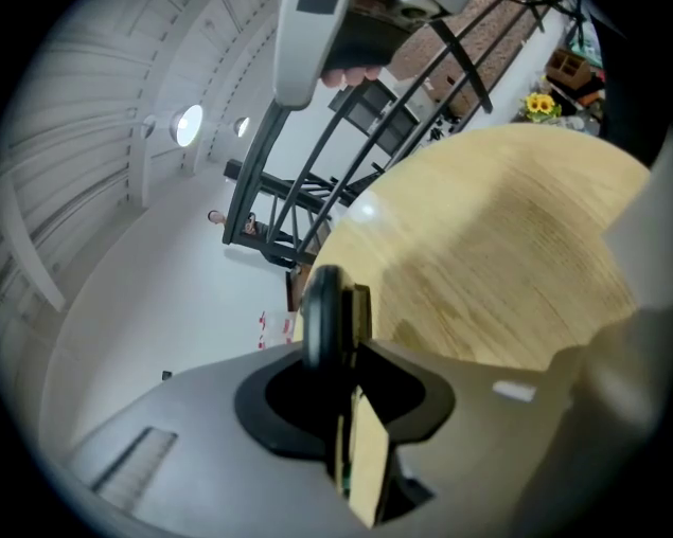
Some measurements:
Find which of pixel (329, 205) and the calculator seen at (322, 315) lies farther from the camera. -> pixel (329, 205)
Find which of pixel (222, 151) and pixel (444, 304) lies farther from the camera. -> pixel (222, 151)
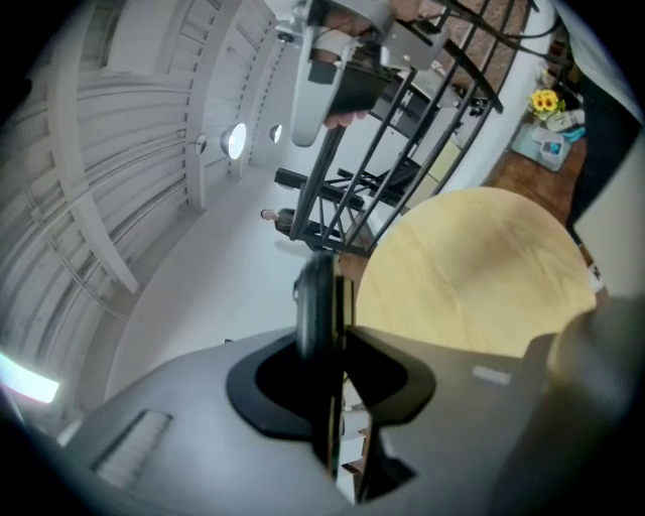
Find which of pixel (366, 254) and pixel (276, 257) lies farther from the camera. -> pixel (276, 257)
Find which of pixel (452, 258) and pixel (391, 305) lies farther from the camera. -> pixel (391, 305)
